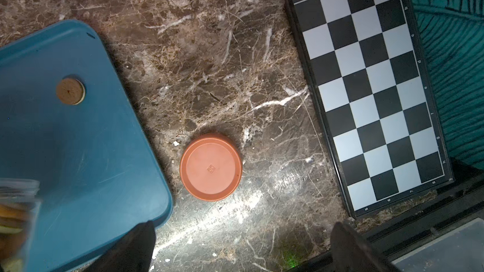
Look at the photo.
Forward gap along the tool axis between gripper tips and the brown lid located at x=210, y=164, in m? The brown lid located at x=210, y=164: 0.137 m.
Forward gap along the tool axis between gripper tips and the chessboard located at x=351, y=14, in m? The chessboard located at x=351, y=14: 0.201 m.
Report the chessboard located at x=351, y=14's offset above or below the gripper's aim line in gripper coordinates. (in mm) Shift 96 mm up.
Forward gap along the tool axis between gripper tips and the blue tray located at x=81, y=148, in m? The blue tray located at x=81, y=148: 0.146 m.
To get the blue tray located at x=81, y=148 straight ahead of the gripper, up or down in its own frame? The gripper should go down.
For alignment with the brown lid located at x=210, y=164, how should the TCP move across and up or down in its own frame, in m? It's 0.041 m left and 0.065 m down.
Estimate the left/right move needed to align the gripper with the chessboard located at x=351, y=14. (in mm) Maybe 131 mm right.
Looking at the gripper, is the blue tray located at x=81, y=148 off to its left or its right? I'd say left.
